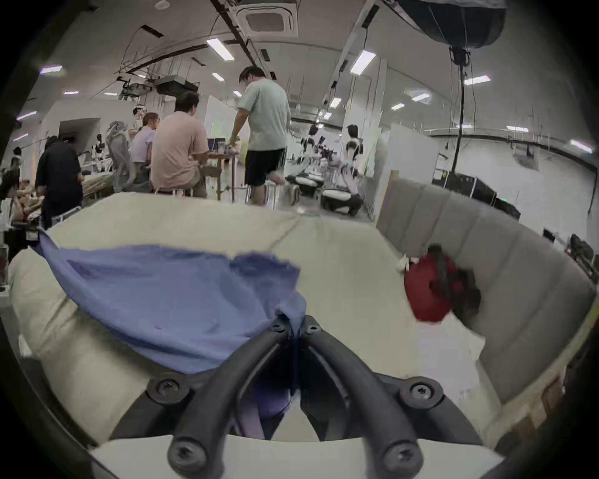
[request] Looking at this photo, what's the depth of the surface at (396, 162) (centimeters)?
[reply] Approximately 251.8 cm.
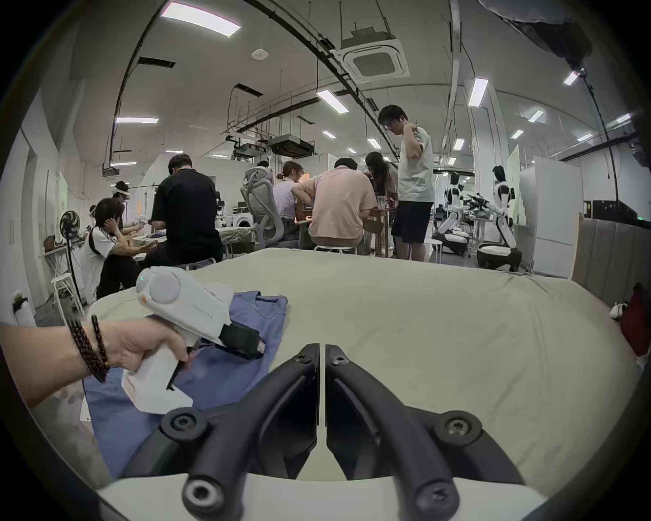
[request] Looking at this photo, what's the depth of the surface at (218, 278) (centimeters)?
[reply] Approximately 70.0 cm.
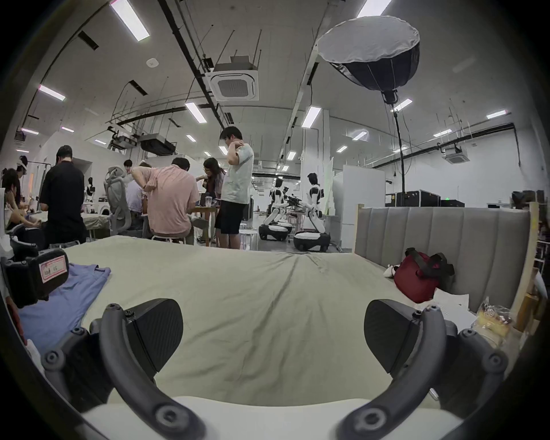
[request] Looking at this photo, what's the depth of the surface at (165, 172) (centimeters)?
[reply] Approximately 128.9 cm.
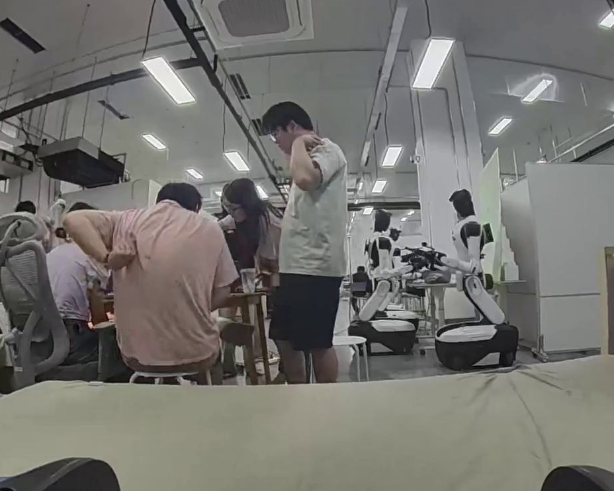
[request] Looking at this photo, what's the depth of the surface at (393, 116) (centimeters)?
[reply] Approximately 705.2 cm.
